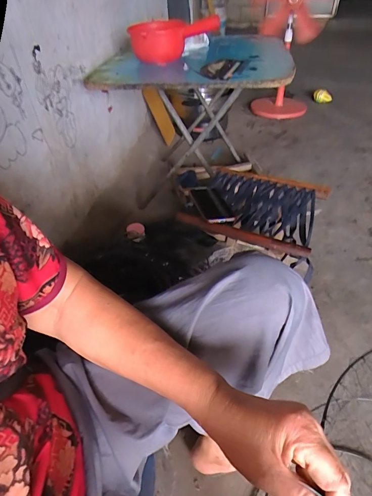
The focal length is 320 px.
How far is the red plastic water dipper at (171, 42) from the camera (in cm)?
103.0
